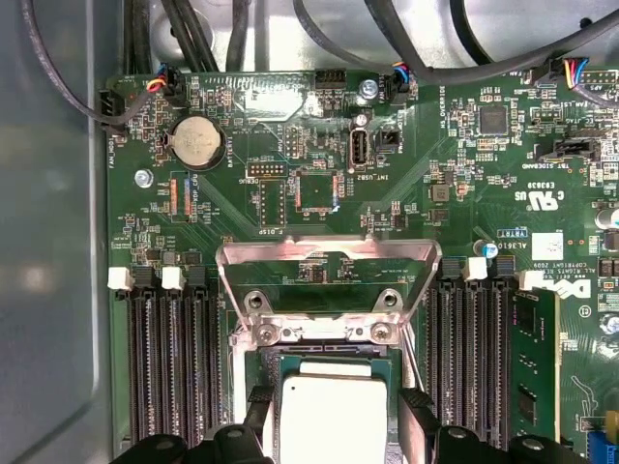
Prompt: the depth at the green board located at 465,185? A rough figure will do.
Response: Roughly 16 cm.

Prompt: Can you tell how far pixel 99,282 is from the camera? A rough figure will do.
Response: Looks like 16 cm.

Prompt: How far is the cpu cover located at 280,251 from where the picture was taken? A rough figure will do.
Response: It's 16 cm away.

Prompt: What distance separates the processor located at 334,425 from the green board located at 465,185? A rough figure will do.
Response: Just about 11 cm.

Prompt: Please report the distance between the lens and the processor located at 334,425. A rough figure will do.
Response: The depth is 15 cm.

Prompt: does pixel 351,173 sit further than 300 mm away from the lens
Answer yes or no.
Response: no

